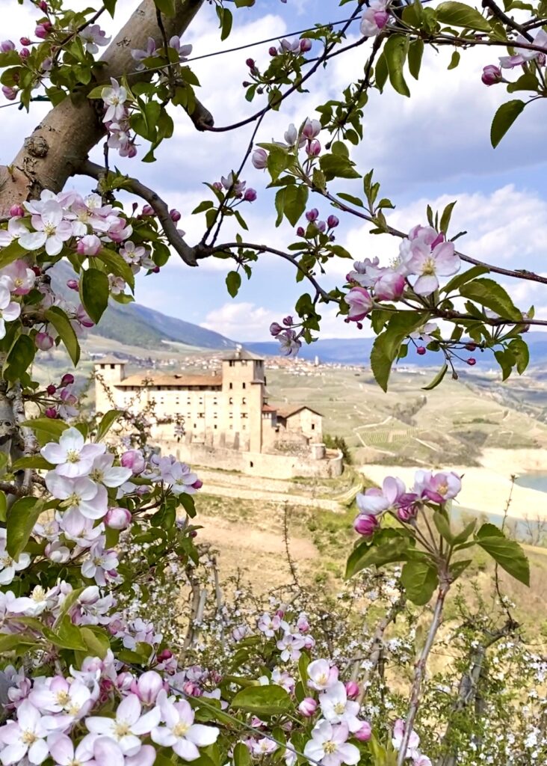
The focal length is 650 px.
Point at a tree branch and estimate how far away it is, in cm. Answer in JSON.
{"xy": [154, 203], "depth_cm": 102.8}
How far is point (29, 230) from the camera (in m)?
0.951
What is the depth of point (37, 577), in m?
0.972
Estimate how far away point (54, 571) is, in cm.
96.8
